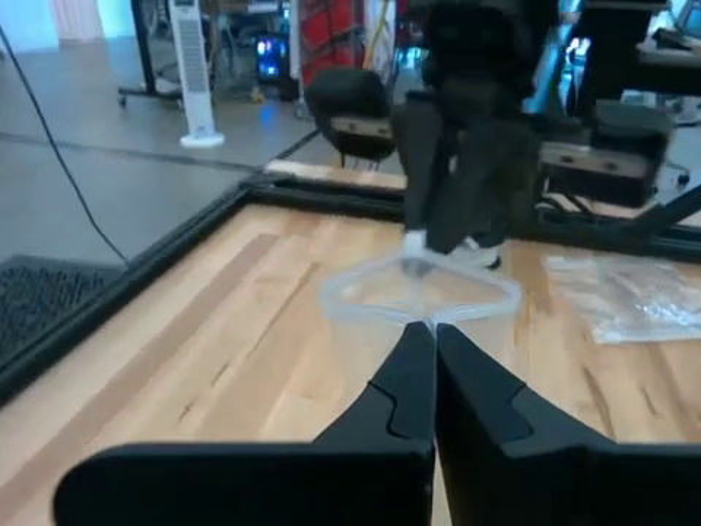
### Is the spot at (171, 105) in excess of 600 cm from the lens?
no

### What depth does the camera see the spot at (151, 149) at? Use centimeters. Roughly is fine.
314 cm

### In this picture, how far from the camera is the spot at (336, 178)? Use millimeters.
725 mm

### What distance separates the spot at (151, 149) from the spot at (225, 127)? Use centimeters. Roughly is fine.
66 cm

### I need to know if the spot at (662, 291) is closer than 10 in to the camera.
no

